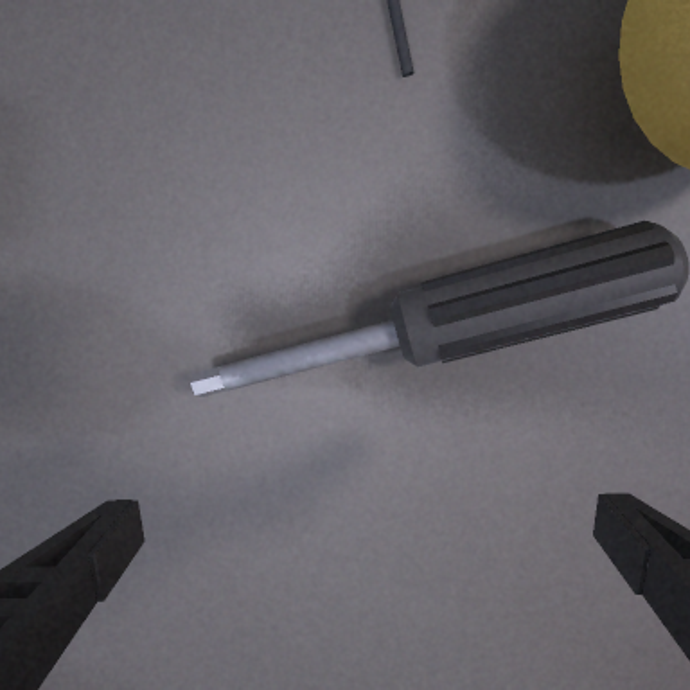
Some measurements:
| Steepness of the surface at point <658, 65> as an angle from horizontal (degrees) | 78 |
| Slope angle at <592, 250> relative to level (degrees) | 52 |
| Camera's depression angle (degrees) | 75 |
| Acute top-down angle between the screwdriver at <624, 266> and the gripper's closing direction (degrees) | 15 |
